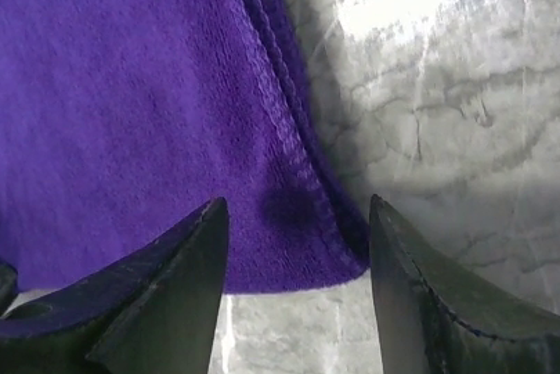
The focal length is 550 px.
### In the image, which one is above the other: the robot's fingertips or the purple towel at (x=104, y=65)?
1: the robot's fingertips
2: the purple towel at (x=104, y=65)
2

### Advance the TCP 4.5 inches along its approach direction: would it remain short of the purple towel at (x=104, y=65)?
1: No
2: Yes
1

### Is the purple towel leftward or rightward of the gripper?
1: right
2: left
2

